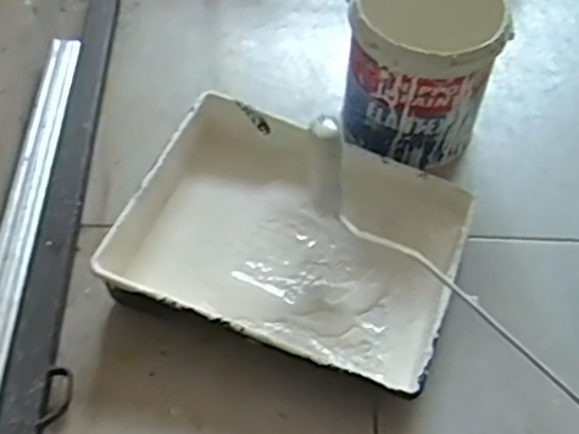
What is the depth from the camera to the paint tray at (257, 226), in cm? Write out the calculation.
Edges: (133, 194), (448, 306)
Physical size across the view ~ 37.7 cm
Size in pixels = sqrt((448 - 133)**2 + (306 - 194)**2) = 334 px
Focal length ~ 710 px
Depth = focal length * physical size / size in pixels = 710 * 37.7 / 334 = 80.1 cm
